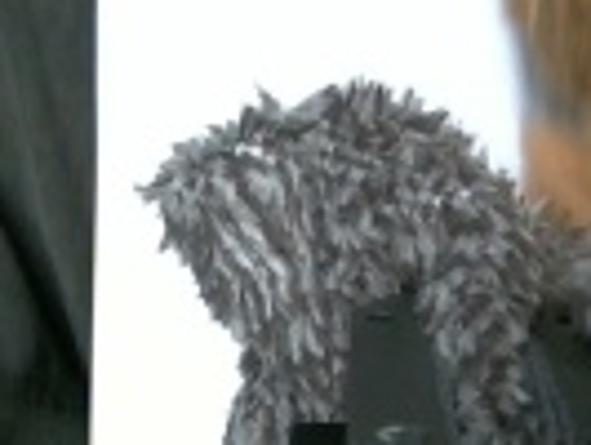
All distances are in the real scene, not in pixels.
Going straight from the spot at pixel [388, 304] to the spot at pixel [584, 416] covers 3.1cm.
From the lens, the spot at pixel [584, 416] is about 7.7cm away.
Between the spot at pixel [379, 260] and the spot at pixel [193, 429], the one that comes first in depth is the spot at pixel [379, 260].
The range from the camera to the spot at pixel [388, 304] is 10.4cm.
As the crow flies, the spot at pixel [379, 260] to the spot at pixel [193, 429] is 7.0cm.
